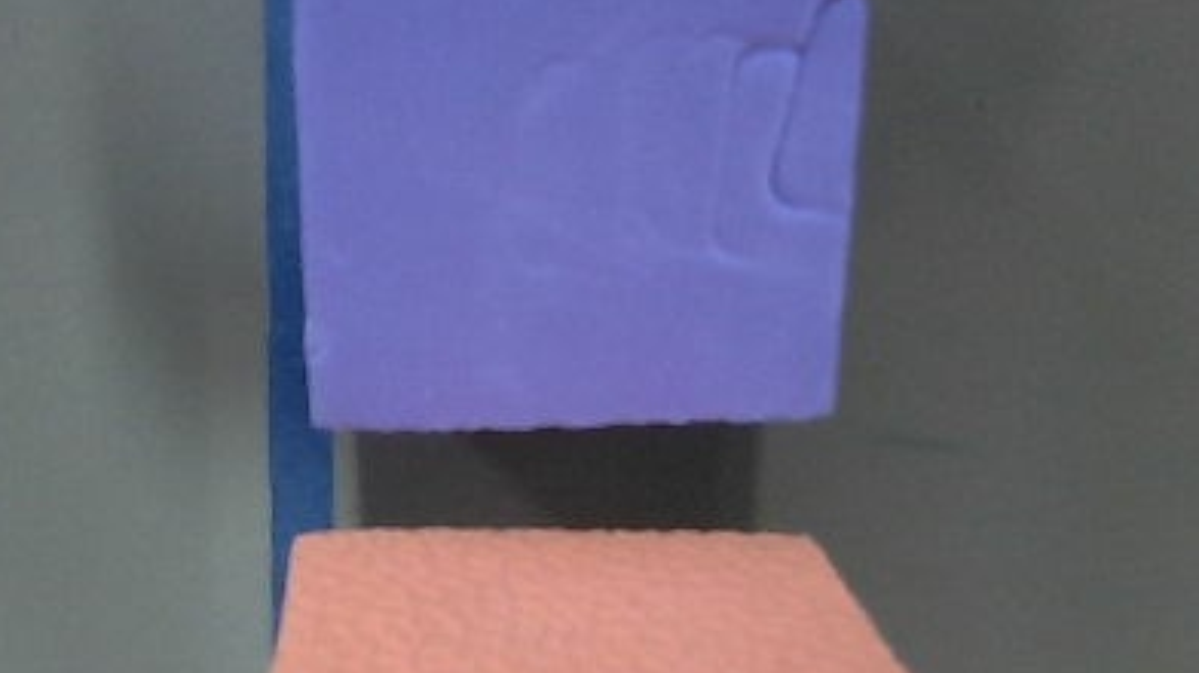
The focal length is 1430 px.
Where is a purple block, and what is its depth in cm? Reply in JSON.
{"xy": [582, 44], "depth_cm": 14.8}
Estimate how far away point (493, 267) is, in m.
0.15
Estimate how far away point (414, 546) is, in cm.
15.8
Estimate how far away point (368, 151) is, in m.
0.15
